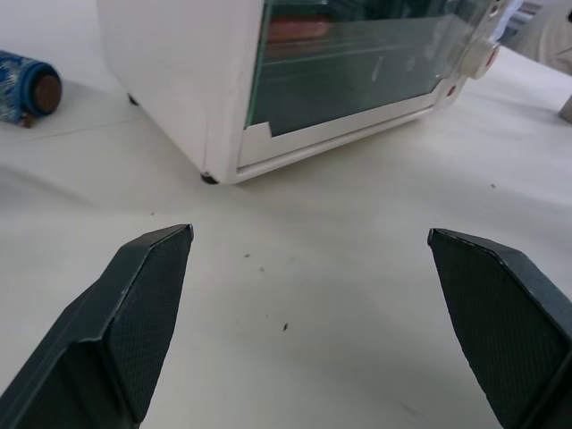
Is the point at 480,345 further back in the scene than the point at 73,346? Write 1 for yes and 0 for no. 1
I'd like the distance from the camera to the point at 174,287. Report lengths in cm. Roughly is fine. Approx. 9 cm
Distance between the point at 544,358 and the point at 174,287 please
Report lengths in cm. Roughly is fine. Approx. 8 cm
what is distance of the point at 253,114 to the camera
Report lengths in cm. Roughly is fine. Approx. 21 cm
